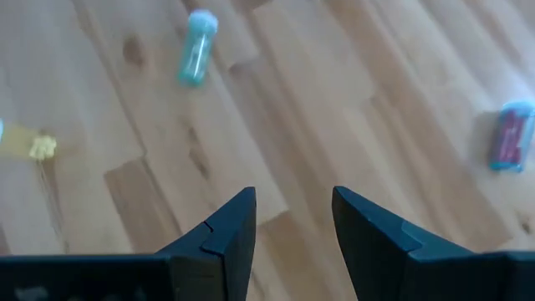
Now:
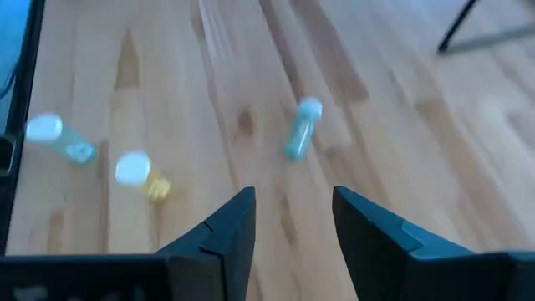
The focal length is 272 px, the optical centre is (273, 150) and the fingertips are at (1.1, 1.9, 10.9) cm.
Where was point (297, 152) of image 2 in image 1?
[195, 75]
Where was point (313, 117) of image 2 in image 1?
[208, 30]
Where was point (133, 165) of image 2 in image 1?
out of view
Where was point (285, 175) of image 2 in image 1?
[187, 103]
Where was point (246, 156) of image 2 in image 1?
[138, 89]
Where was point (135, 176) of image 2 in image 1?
out of view
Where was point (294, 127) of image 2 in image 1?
[190, 47]
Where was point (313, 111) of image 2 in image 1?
[207, 24]
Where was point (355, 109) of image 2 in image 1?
[258, 11]
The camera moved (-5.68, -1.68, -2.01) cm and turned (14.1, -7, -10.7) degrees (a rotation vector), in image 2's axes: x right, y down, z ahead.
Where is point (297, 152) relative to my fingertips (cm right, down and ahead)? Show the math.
Match in image 1: (195, 75)
Lens distortion: small
Corrected for the turn = (195, 75) rotated by (-14.1, 7, 10.7) degrees = (240, 135)
Disparity in x = 240 - 297 = -57 px
Pixels from centre = 240 - 273 = -33 px
Depth = (focal length * move right - pixels from centre * move ahead) / disparity = (272 * (-5.68) - (-33) * (-2.01)) / (-57) = (-1544.96 - 66.33) / (-57) = -1611.29 / (-57) = 28.3 cm
Right of the camera = (x - centre x) * depth / focal length = (297 - 273) * 28.3 / 272 = 2.5 cm
Down from the camera = (y - centre y) * depth / focal length = (152 - 150) * 28.3 / 272 = 0.2 cm
From the fingertips = (right, down, depth) - fingertips = (2.5, 0.2, 28.3) - (1.1, 1.9, 10.9) = (1.4, -1.7, 17.4) cm
Between the fingers? no
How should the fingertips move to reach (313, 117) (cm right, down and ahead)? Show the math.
Match in image 1: (208, 30)
Lens distortion: small
Corrected for the turn = (208, 30) rotated by (-14.1, 7, 10.7) degrees = (261, 99)
Disparity in x = 261 - 313 = -52 px
Pixels from centre = 261 - 273 = -12 px
Depth = (focal length * move right - pixels from centre * move ahead) / disparity = (272 * (-5.68) - (-12) * (-2.01)) / (-52) = (-1544.96 - 24.12) / (-52) = -1569.08 / (-52) = 30.2 cm
Right of the camera = (x - centre x) * depth / focal length = (313 - 273) * 30.2 / 272 = 4.4 cm
Down from the camera = (y - centre y) * depth / focal length = (117 - 150) * 30.2 / 272 = -3.7 cm
From the fingertips = (right, down, depth) - fingertips = (4.4, -3.7, 30.2) - (1.1, 1.9, 10.9) = (3.3, -5.6, 19.3) cm
Between the fingers? no
